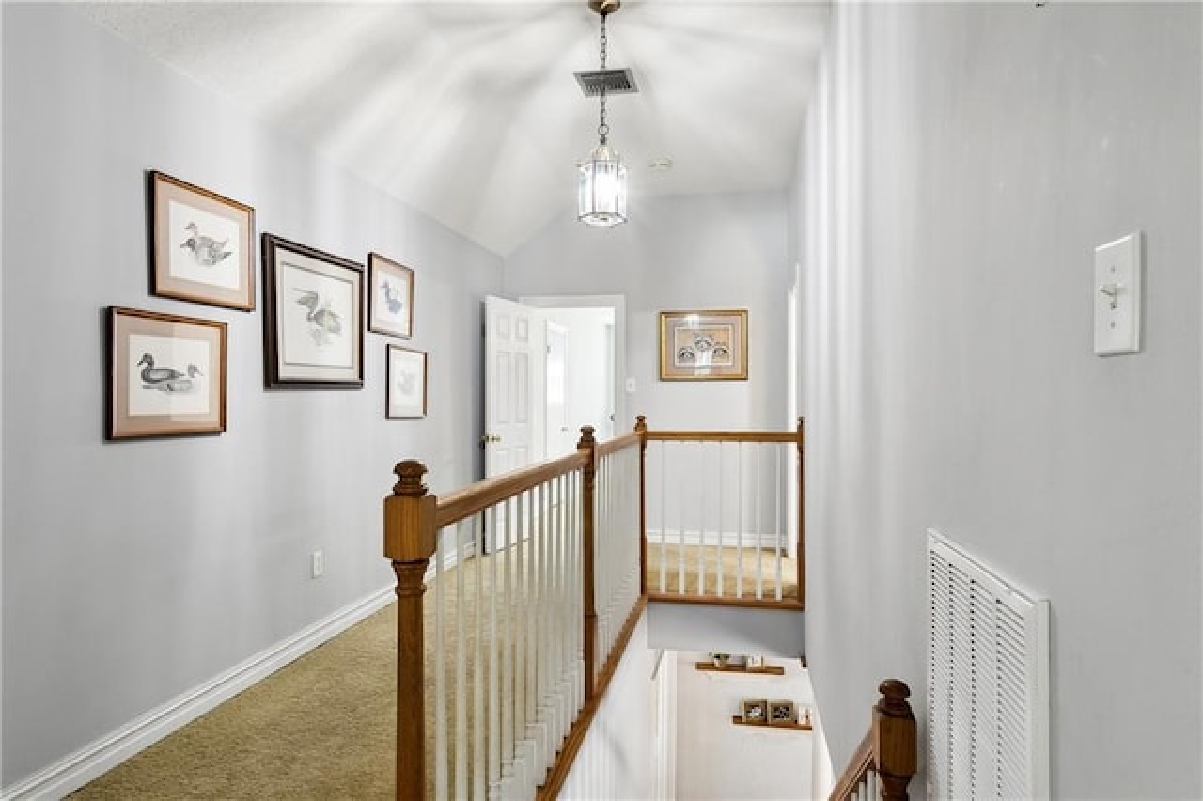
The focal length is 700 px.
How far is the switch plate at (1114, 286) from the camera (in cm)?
76.9
